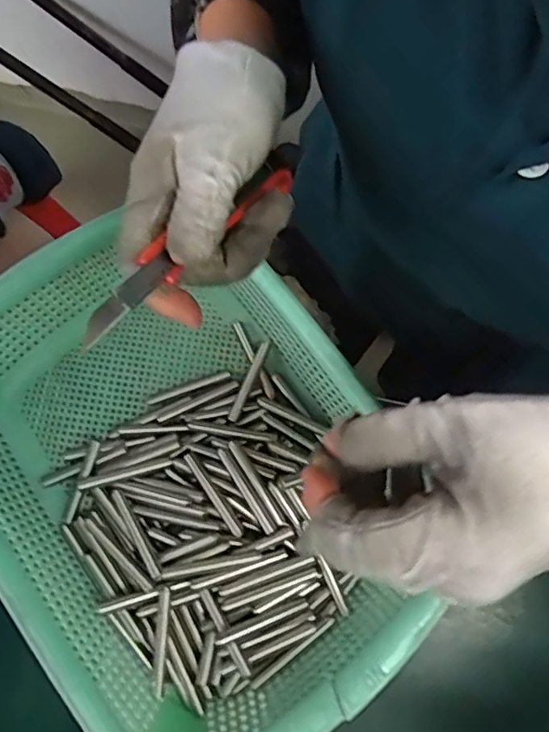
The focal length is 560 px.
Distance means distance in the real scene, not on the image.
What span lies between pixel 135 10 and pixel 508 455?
1.128 m

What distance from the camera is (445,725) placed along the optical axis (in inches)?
16.62

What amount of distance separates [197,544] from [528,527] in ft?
0.683

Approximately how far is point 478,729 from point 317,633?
0.169 metres

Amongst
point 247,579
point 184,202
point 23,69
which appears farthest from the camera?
point 23,69

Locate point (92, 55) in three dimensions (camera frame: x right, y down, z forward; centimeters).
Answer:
(-37.7, -64.5, 109.4)

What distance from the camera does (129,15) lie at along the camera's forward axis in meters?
1.001

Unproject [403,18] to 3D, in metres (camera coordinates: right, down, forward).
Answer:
(0.046, -0.124, 0.188)

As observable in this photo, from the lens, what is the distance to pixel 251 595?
1.124ft

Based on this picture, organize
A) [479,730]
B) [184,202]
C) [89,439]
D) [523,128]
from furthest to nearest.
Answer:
[479,730]
[89,439]
[184,202]
[523,128]

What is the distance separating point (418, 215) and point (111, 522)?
258 millimetres

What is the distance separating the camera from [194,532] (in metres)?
0.351

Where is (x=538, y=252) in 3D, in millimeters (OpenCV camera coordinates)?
(108, -47, 227)

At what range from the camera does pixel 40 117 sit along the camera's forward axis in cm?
130.7

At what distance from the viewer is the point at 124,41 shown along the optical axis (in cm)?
98.9

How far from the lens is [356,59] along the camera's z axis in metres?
0.209

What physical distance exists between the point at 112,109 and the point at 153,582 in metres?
1.132

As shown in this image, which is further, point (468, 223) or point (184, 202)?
point (468, 223)

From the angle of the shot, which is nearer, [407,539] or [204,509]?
[407,539]

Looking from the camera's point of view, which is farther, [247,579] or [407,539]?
[247,579]

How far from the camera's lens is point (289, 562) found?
346mm

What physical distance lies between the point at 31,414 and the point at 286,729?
0.240 m

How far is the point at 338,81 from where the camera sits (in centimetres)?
23.1
